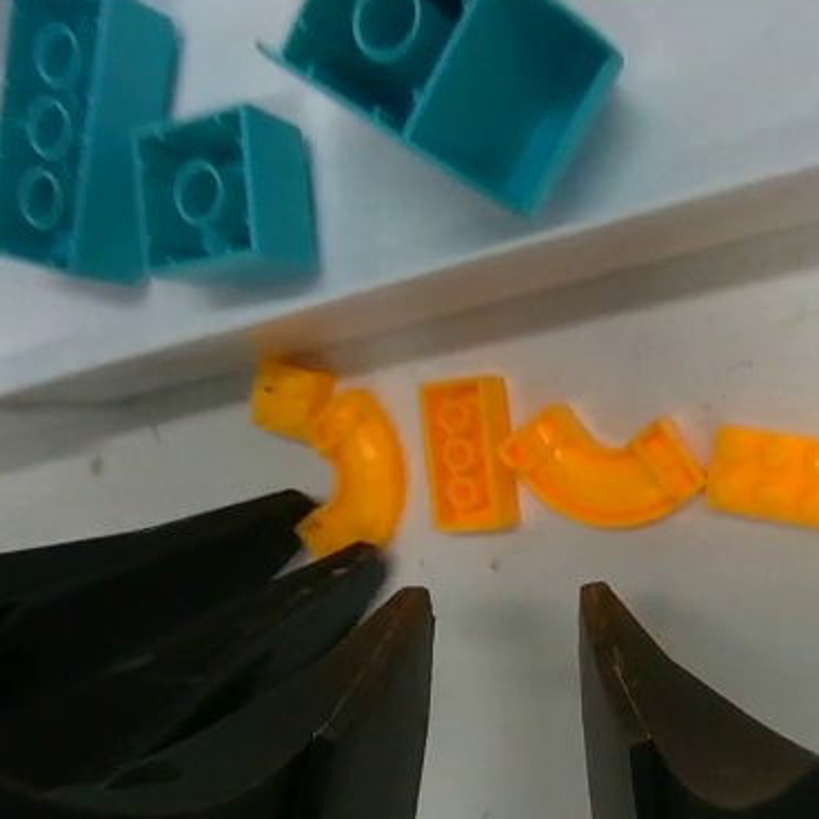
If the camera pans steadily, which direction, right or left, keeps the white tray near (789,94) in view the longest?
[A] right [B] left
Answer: A
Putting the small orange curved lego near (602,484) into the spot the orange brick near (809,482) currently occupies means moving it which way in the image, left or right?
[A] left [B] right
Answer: B
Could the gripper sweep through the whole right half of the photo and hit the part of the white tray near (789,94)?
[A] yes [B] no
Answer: A
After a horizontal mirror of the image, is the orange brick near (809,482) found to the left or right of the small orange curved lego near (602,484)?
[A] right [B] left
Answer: B
